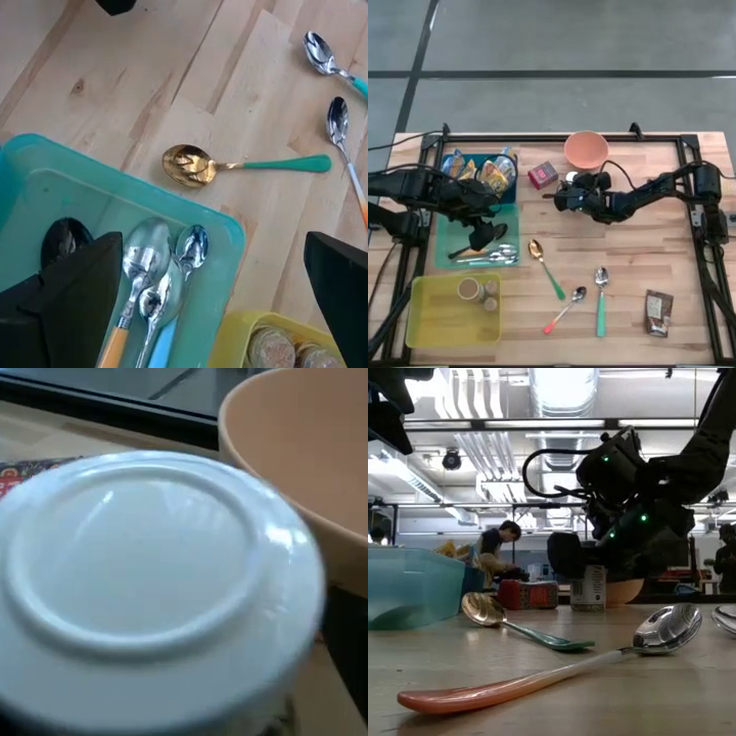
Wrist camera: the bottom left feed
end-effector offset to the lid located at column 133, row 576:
1.5 cm left, 3.9 cm up, 6.0 cm back
